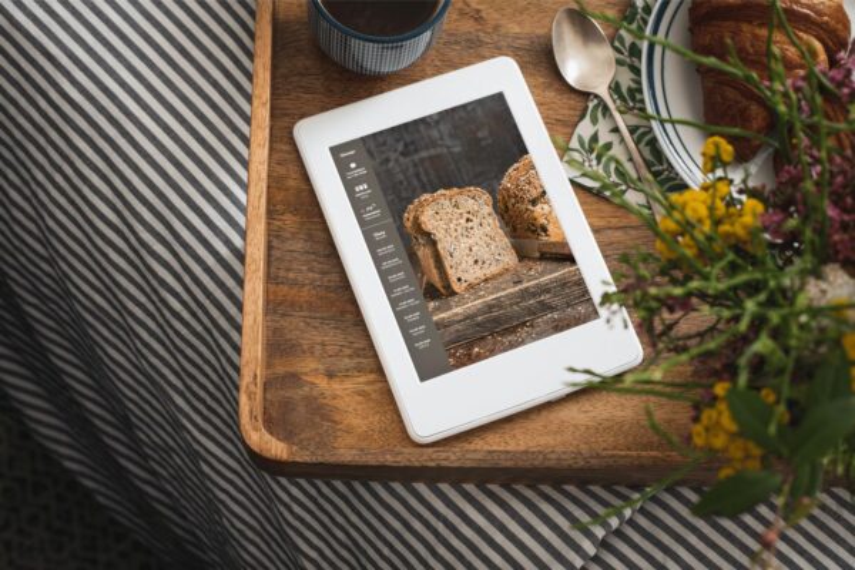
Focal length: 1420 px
Could a parallel gripper set to 40 mm close around the tablet screen at pixel (463, 235)? Answer: Nope
Measure the white tablet at pixel (465, 248) for me, longest side. [millimetres] A rough figure will do. Answer: around 164 mm
Let's figure out how wide the silver spoon at pixel (590, 67) is. [millimetres] A rough figure will do. Answer: 26 mm or so.
The white tablet at pixel (465, 248) — how wide is it in reality, in millimetres? A rough figure will do. Answer: That'd be about 115 mm.
